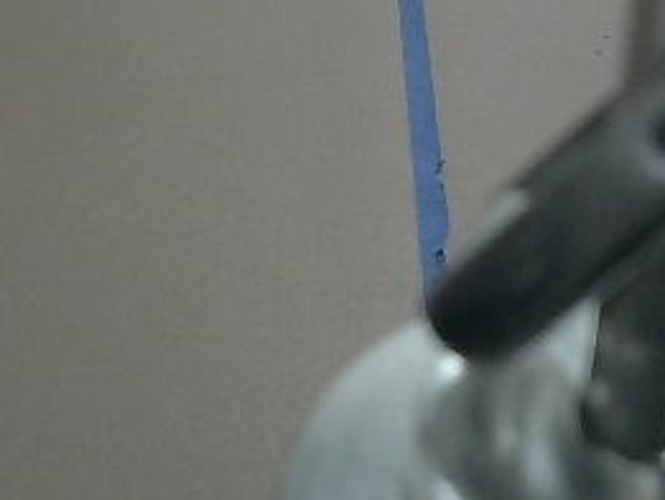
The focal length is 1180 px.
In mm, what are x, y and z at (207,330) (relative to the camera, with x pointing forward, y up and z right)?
(327, -22, -34)

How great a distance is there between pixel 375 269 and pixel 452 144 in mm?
71

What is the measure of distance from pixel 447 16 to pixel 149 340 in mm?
204

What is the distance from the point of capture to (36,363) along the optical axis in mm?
318

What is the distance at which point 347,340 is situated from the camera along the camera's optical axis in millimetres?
324

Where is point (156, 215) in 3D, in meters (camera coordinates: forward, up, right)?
(0.366, 0.011, -0.053)

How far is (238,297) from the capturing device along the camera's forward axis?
33.7cm

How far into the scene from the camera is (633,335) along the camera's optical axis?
0.145 m

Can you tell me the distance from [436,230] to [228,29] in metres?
0.140

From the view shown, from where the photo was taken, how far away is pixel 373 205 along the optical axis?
14.61 inches

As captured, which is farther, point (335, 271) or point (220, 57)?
point (220, 57)

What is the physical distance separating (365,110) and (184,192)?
7.5 cm

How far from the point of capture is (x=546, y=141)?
398 mm

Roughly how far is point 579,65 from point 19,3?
0.708ft

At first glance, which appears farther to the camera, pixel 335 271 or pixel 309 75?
pixel 309 75

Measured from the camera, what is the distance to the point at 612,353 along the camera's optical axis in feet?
0.484

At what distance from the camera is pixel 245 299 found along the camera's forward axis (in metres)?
0.336

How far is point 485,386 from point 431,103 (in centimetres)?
26.8

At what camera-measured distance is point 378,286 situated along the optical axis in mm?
341

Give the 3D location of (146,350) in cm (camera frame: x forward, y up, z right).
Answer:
(32.1, -2.7, -4.9)
